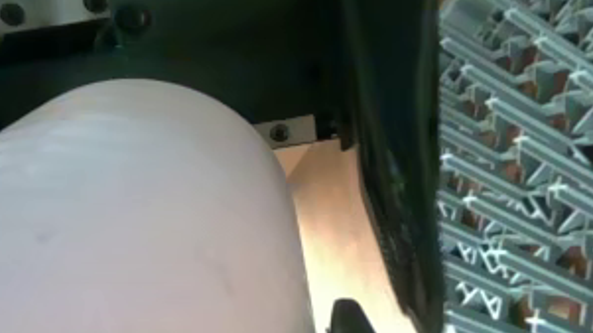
### how far away is point (536, 42) from the camera in this shot
around 0.441 m

### Does point (463, 172) or point (81, 215) sit farther from the camera?
point (463, 172)

### Quick check: how far is point (339, 127) from point (576, 286)?
around 0.302 m

### As seen in the photo, which lies farther from the camera: point (576, 286) or point (339, 127)?
point (576, 286)

### Roughly how far is point (81, 215) from point (536, 42) in the actual scene?
around 0.429 m

### What depth does the camera see point (73, 28) at?
around 0.153 m

### How far from the camera would you say point (261, 127) is?
around 0.162 m

